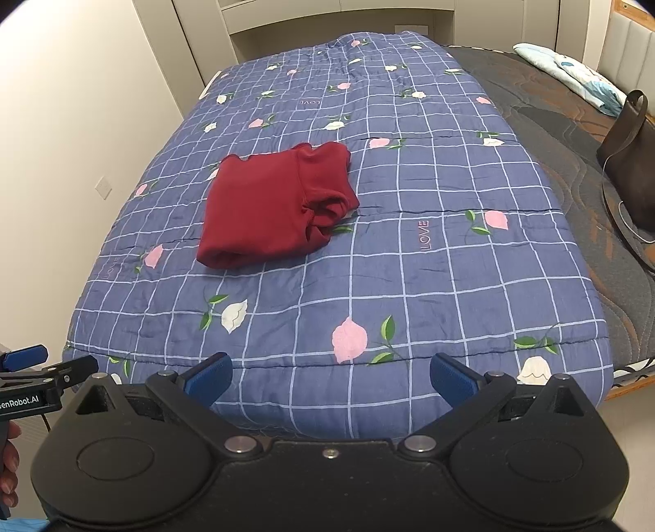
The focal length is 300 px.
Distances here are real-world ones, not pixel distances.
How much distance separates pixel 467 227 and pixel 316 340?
0.897 ft

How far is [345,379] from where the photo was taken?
327 millimetres

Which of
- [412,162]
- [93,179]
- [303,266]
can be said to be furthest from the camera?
[93,179]

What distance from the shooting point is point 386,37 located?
0.973 meters

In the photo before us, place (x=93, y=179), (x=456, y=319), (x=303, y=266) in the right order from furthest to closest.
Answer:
(x=93, y=179)
(x=303, y=266)
(x=456, y=319)

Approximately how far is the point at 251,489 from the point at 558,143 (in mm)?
882

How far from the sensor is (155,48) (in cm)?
130.5

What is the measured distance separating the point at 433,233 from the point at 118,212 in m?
1.577

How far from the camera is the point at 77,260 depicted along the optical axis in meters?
1.044

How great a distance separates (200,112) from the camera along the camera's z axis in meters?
0.854

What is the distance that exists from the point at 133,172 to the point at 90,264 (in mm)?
605

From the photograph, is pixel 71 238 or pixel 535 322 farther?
pixel 71 238

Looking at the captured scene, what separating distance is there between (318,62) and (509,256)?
1033 millimetres

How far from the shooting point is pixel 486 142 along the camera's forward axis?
524 mm

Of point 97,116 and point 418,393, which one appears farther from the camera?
point 97,116

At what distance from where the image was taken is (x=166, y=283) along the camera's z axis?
459 millimetres

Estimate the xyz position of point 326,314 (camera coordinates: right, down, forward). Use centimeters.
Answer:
(-0.7, 3.9, 37.3)

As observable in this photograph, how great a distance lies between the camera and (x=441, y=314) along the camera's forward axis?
0.352m

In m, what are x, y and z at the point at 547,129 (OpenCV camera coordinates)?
(0.581, -0.412, 0.597)

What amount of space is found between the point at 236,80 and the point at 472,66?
0.923 m

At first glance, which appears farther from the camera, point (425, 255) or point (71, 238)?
point (71, 238)

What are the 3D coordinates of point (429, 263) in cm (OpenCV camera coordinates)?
(13.0, -2.5, 39.6)

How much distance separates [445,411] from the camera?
295 mm
